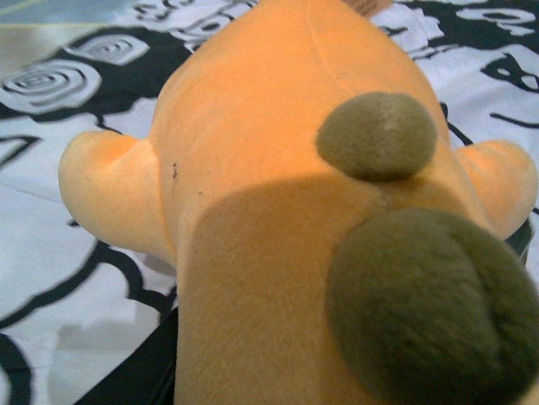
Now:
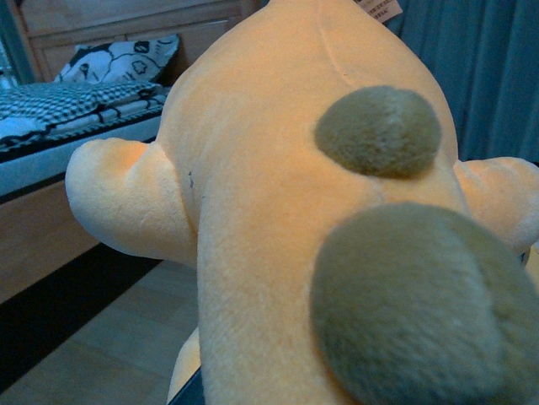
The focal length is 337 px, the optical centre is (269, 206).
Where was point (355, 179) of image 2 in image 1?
moved
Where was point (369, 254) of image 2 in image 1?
moved
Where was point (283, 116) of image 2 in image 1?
moved
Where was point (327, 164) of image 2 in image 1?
moved
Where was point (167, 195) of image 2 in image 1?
moved
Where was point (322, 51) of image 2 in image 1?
moved
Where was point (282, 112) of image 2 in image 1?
moved
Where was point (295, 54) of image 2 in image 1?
moved
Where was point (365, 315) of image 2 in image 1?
on the gripper
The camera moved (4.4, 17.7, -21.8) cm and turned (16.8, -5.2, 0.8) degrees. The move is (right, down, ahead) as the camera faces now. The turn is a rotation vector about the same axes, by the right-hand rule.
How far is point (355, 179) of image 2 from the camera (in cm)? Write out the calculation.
In image 1: it moved, so can't triangulate
Depth: about 6.4 cm
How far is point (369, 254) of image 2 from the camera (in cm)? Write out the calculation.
In image 1: it moved, so can't triangulate
Depth: about 5.2 cm
